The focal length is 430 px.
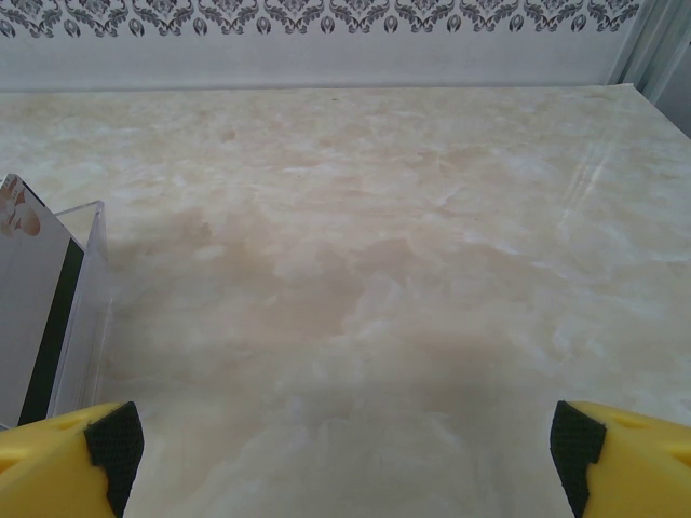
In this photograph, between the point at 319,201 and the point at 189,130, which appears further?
the point at 189,130

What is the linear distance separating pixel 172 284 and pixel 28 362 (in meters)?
0.100

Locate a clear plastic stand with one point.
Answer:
[92, 270]

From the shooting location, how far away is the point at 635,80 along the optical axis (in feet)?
1.364

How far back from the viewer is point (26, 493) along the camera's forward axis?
0.062m

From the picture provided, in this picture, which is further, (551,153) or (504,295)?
(551,153)

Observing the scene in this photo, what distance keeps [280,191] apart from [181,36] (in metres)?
0.226

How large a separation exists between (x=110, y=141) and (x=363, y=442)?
0.305 meters

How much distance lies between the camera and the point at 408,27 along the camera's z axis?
1.312ft

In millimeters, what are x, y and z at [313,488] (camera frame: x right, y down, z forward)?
(-12, 87, 164)

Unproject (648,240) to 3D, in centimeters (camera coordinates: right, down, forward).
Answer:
(18.7, -1.5, 25.9)

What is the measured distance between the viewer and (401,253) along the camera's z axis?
251 mm

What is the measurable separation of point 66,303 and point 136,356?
49 mm

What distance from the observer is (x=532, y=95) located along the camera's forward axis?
1.284ft

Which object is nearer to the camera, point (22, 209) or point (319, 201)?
point (22, 209)

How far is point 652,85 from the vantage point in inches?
15.89

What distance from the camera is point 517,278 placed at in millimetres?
238

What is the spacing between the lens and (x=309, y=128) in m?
0.349
